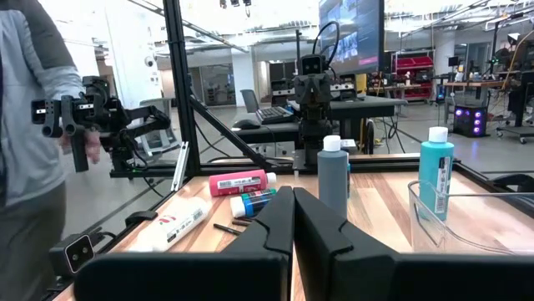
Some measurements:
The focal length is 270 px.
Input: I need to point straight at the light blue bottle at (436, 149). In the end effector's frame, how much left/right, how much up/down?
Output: 27.3 cm to the right; 9.8 cm down
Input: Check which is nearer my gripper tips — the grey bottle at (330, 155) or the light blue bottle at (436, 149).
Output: the grey bottle
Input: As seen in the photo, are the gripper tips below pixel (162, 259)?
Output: no
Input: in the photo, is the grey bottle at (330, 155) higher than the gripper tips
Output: yes
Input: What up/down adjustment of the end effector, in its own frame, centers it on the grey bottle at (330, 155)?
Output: 10.6 cm down
